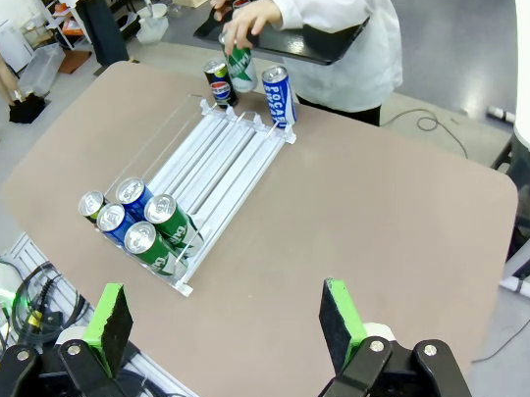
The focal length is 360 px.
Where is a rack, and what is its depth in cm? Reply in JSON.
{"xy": [214, 153], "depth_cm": 74.2}
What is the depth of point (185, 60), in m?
2.528
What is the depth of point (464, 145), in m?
1.553
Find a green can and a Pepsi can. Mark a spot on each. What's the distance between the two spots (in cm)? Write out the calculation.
Green can: at (144, 241), depth ≈ 49.8 cm
Pepsi can: at (216, 70), depth ≈ 73.1 cm
Offset in the image plane ≈ 33.3 cm
Depth offset = 73.1 - 49.8 = 23.3 cm
Distance = sqrt(offset in the image plane^2 + depth offset^2) = sqrt(33.3^2 + 23.3^2) = 40.6 cm
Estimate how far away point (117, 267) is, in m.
0.655
